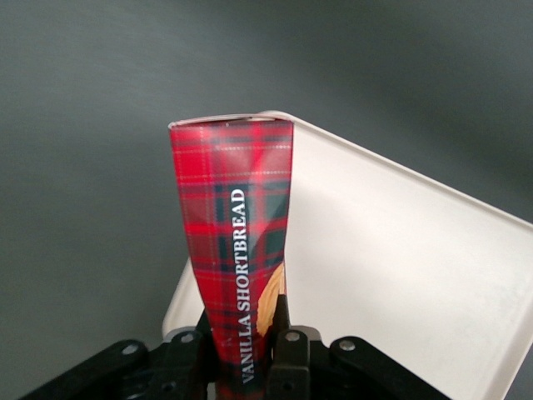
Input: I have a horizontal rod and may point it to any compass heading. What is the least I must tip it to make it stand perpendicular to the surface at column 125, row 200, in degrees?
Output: roughly 90°
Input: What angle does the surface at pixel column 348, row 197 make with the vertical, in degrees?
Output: roughly 89°
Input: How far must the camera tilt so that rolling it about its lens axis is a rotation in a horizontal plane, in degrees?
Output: roughly 7°
